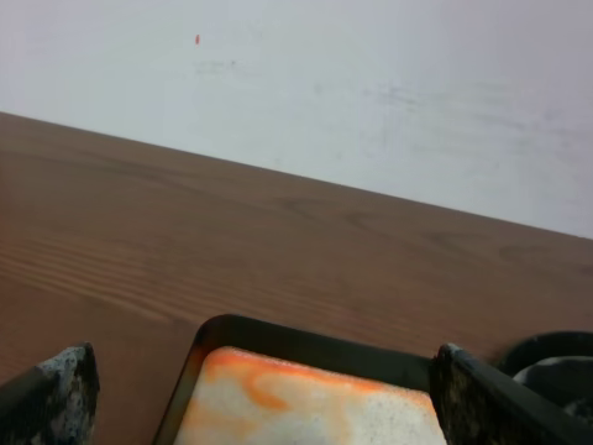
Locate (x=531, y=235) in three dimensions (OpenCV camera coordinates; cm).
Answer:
(34.0, 1.9, 60.7)

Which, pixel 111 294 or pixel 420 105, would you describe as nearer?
pixel 111 294

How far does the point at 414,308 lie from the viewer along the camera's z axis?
0.400 meters

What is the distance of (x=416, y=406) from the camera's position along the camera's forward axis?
292mm

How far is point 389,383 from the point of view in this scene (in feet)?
1.003

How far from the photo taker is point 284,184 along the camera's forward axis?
579 mm

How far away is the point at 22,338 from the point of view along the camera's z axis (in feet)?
0.889

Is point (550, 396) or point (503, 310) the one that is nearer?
point (550, 396)

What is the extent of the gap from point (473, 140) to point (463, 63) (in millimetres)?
106

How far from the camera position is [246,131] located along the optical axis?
58.9 centimetres

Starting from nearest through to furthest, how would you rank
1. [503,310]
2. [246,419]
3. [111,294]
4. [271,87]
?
[246,419], [111,294], [503,310], [271,87]

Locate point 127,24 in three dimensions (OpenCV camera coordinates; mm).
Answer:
(-231, -271, 529)

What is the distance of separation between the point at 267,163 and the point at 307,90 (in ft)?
0.403

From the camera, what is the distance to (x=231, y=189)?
0.534 m

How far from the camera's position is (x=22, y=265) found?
33.0cm

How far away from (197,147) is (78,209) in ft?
0.755

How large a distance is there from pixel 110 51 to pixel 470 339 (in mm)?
574

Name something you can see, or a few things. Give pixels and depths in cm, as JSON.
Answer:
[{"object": "small rectangular tray", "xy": [274, 334], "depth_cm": 30.3}]
